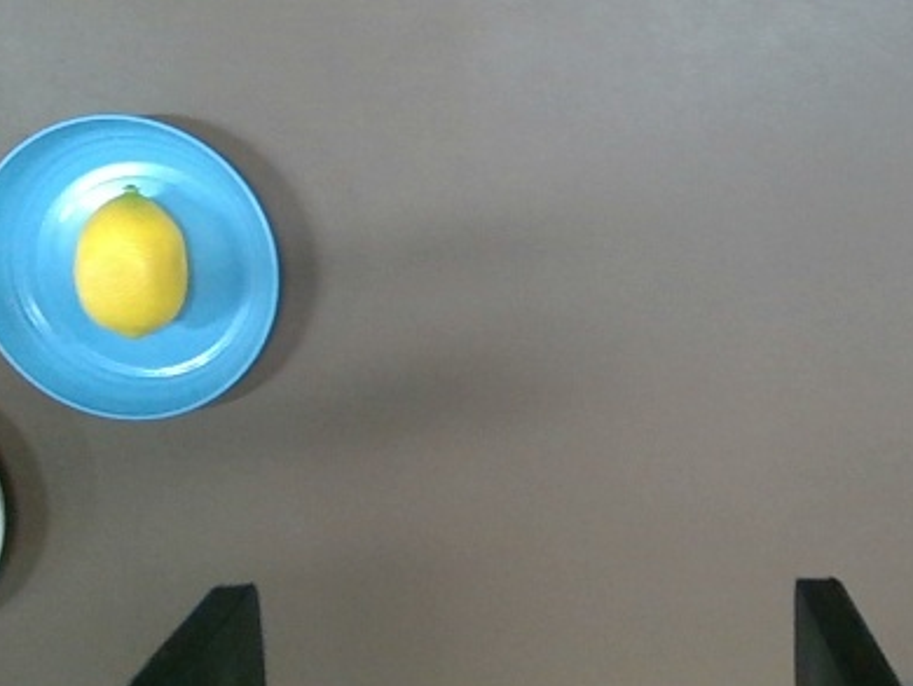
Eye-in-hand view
<question>A snug case is made for the lemon seen at column 129, row 249 and another for the blue plate seen at column 36, row 202. Which case should the gripper reach for to store the lemon seen at column 129, row 249, the bigger box or the smaller box?</question>
<answer>The smaller box.</answer>
<question>Which is less likely to get stuck when fed through a small hole, the blue plate seen at column 36, row 202 or the lemon seen at column 129, row 249?</question>
<answer>The lemon.</answer>
